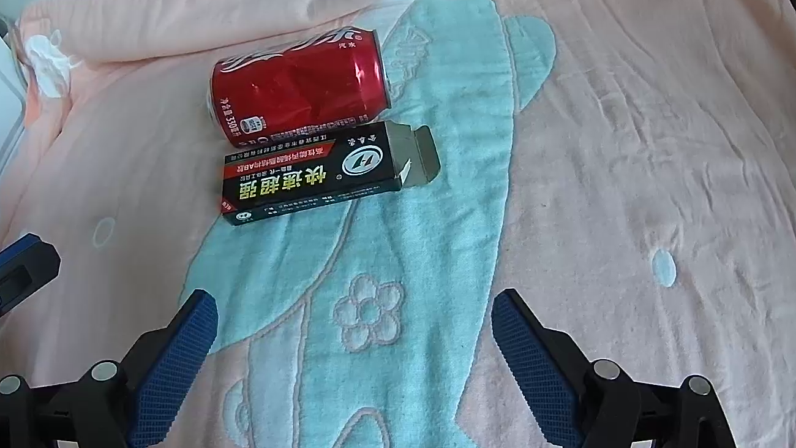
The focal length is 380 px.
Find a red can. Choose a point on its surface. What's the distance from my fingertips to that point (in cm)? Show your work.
Where the fingertips would meet: at (354, 295), depth ≈ 12.9 cm
Red can: at (323, 83), depth ≈ 21.4 cm
Ahead = object depth − fingertip depth = 21.4 − 12.9 = 8.5 cm
Right of the fingertips ≈ -1.7 cm
Down from the fingertips ≈ -10.0 cm
Total distance = √(ahead² + right² + down²) = √(8.5² + (-1.7)² + (-10.0)²) = 13.2 cm
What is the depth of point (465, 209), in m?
0.205
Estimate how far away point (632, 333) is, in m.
0.143
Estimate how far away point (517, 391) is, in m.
0.147
